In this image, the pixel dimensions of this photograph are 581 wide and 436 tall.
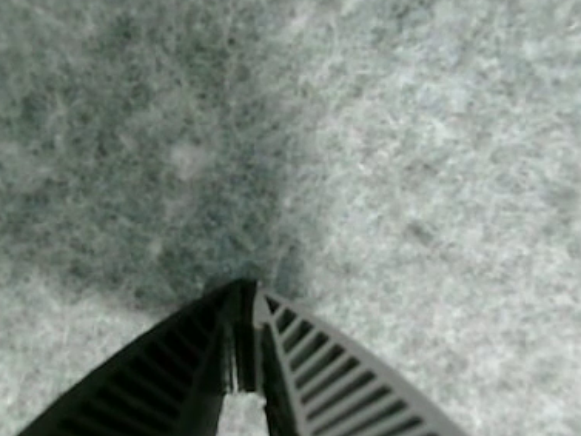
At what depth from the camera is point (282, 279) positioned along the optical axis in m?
0.12

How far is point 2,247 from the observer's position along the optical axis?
0.12 m

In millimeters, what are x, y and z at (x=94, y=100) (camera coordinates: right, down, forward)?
(-32, -19, 112)

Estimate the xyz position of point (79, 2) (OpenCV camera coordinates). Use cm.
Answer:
(-3.3, -3.4, 10.8)

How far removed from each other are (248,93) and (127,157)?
23mm

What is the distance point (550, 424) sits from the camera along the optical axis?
131 millimetres

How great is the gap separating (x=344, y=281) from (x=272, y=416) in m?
0.03

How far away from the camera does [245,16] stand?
11.1cm

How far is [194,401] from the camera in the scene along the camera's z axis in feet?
0.33

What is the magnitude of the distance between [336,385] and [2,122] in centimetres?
6.7

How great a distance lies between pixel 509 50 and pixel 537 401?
0.206 feet

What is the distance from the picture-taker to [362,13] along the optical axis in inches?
4.40

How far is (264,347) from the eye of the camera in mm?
113

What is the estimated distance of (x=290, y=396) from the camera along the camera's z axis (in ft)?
0.32

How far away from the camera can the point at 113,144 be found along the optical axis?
4.50 inches

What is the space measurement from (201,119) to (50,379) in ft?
0.17

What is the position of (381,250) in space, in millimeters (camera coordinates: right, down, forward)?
(16, 6, 121)

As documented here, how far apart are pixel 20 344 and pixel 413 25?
86 millimetres
